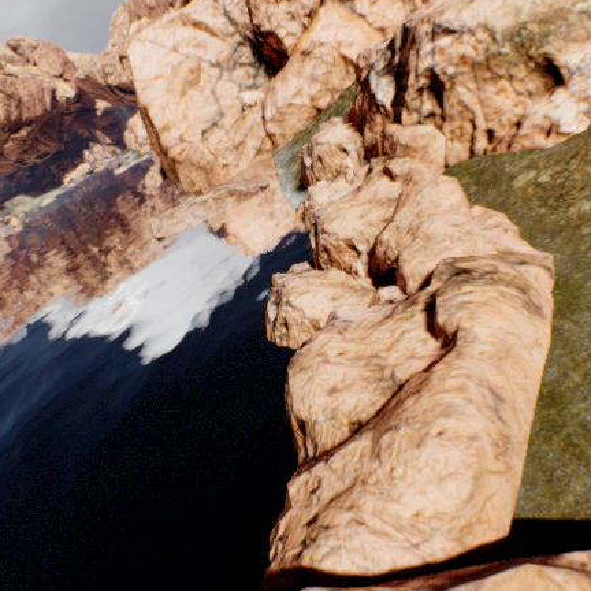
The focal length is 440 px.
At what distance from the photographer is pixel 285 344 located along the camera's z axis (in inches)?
866

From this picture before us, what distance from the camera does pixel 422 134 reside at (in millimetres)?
24881

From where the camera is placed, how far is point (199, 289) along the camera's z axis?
31684mm

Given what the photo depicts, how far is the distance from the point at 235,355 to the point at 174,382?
12.4ft

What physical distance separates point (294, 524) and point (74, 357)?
27398mm

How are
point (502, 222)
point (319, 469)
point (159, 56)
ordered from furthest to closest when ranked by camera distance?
point (159, 56)
point (502, 222)
point (319, 469)

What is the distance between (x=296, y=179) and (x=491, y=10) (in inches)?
829

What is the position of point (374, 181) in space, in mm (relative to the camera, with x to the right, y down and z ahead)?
(4447, -6655, 25861)

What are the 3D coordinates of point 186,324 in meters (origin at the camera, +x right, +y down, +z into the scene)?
(-7.21, 1.92, 28.11)

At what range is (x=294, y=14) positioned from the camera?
53.6 metres

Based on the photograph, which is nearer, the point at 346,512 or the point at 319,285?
the point at 346,512

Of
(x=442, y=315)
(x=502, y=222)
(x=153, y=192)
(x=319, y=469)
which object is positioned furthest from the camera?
(x=153, y=192)

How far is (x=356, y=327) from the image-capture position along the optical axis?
15.8 metres

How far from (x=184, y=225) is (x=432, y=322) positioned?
117 feet

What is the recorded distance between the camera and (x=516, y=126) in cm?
2210

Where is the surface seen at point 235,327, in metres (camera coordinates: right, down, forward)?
(-3.57, 1.87, 25.33)

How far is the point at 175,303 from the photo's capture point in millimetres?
31489

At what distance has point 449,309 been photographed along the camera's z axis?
12.9 metres

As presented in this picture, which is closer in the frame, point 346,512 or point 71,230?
point 346,512

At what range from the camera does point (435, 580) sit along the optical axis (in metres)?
6.99

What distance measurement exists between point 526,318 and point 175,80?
5784 cm

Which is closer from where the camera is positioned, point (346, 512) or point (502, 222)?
point (346, 512)

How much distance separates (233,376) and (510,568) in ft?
53.2
